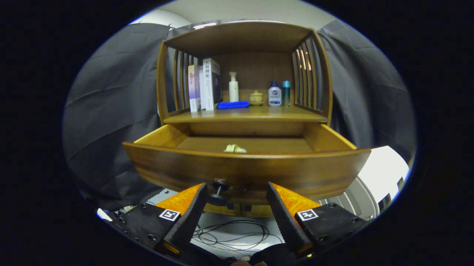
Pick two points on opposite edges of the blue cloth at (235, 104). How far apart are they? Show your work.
True size ≈ 13.5 cm
Edge pixels: (217, 105), (249, 104)
Size in pixels = sqrt((249 - 217)^2 + (105 - 104)^2) = 32 px
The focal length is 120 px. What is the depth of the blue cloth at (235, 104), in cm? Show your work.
Depth = focal length * true size / size in pixels = 120 * 13.5 / 32 = 50.6 cm
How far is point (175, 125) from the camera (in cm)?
38.8
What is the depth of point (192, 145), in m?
0.402
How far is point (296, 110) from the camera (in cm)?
41.3
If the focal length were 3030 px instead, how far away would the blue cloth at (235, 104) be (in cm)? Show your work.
Depth = focal length * true size / size in pixels = 3030 * 13.5 / 32 = 1278.3 cm
